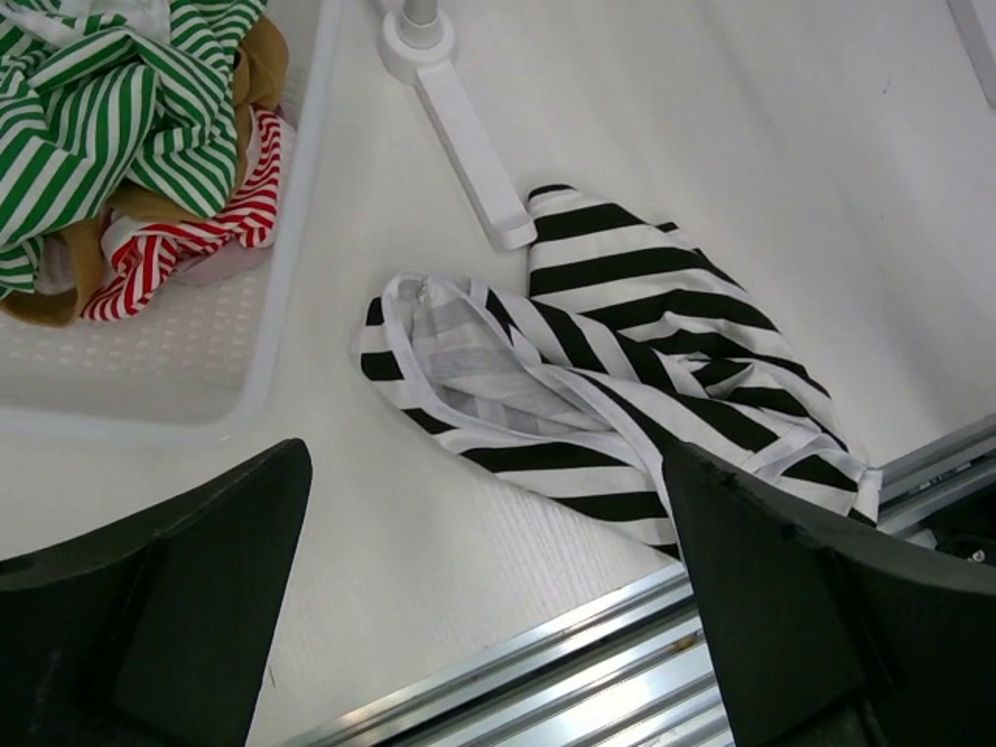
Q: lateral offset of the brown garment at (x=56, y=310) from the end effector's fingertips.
It comes to 27.0 centimetres left.
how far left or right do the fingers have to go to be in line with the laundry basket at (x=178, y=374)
Just about 22.3 centimetres left.
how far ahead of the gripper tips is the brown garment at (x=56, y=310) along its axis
About 18.6 centimetres.
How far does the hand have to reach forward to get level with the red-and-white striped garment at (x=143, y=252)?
About 20.0 centimetres, forward only.
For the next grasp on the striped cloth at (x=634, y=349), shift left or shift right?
From what I can see, right.
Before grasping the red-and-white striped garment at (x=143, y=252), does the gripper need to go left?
Yes
